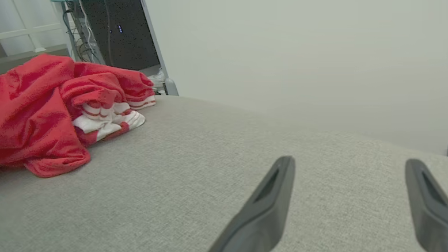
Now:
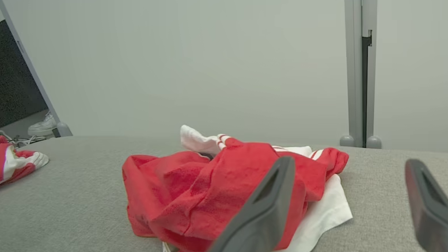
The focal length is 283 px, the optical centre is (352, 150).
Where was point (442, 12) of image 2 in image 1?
out of view
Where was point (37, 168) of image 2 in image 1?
[130, 129]
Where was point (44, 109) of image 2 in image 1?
[157, 63]
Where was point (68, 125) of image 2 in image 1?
[174, 82]
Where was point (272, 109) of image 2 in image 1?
[375, 95]
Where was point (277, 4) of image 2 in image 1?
out of view
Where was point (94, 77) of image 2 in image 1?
[203, 38]
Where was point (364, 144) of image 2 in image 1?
out of view
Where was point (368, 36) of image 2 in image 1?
out of view
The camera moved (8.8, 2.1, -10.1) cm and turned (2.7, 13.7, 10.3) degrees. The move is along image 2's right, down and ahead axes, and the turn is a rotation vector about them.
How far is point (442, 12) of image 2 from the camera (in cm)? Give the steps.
Same point in image 1: out of view, so can't triangulate
Estimated depth: about 56.1 cm
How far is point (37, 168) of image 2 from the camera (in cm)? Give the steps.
Same point in image 1: (130, 129)
Lens distortion: too large to triangulate
Estimated depth: about 39.3 cm
